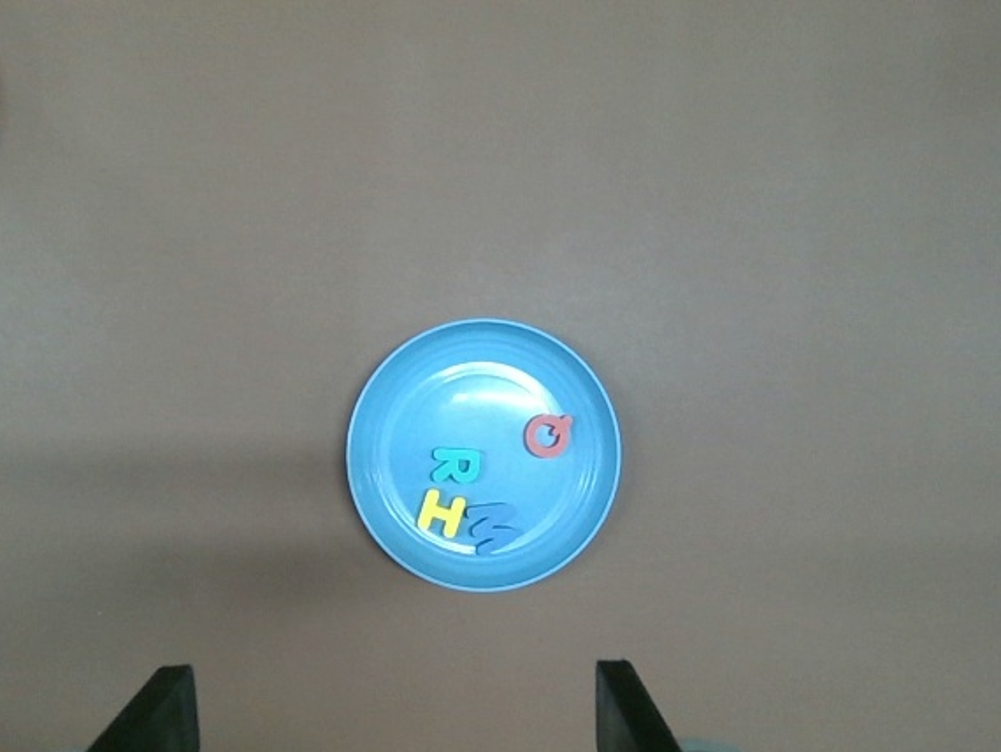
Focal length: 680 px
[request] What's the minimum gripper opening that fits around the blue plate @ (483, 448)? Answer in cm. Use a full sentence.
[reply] The width across the blue plate @ (483, 448) works out to 19.8 cm.
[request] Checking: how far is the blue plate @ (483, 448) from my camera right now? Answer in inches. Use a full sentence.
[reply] The estimated depth of the blue plate @ (483, 448) from the camera is 19.9 in.
